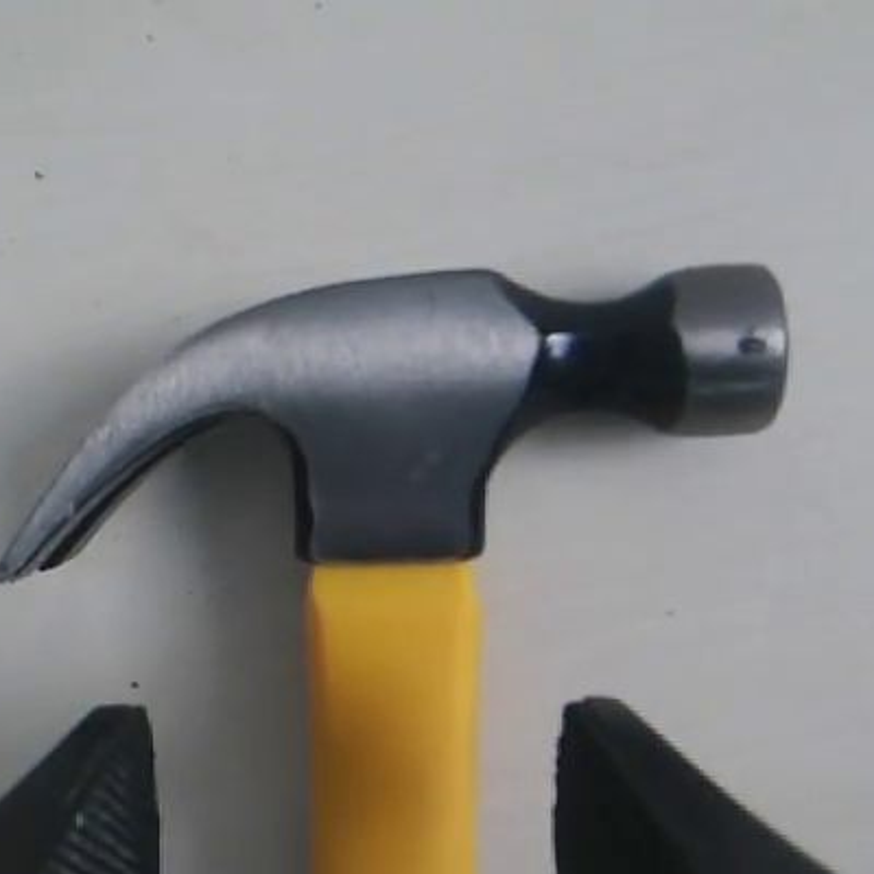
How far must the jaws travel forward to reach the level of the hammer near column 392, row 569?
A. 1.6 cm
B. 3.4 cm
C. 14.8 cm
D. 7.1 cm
B. 3.4 cm
